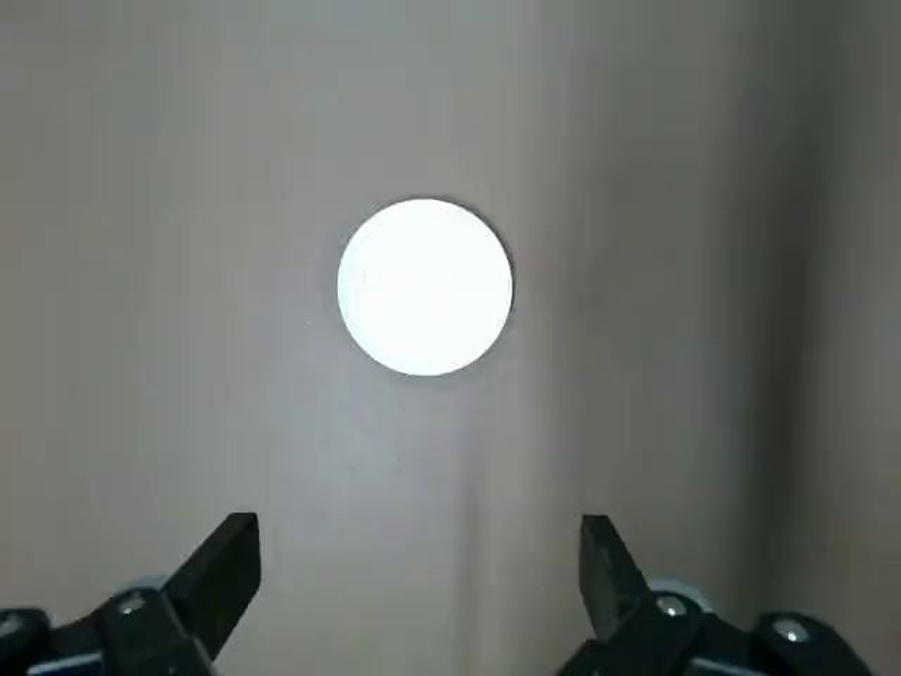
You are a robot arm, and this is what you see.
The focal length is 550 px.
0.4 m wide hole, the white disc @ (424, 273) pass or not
Yes
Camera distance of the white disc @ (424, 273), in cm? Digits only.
59.3
